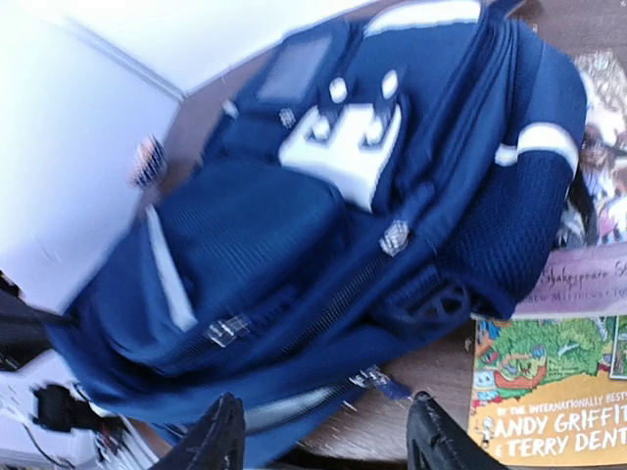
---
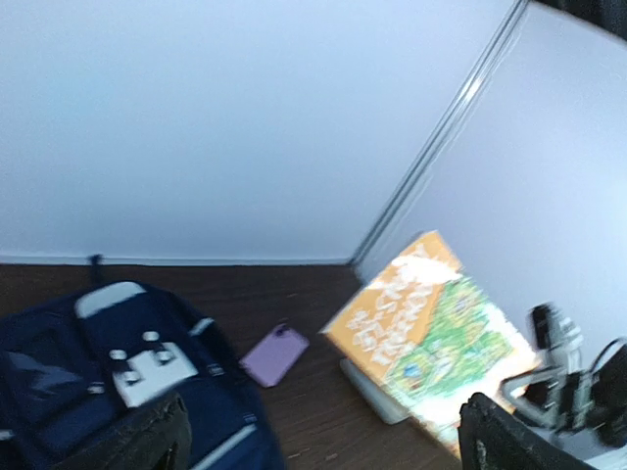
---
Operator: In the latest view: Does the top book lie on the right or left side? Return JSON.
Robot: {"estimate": "right"}
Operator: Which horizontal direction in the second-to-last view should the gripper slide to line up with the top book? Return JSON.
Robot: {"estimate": "right"}
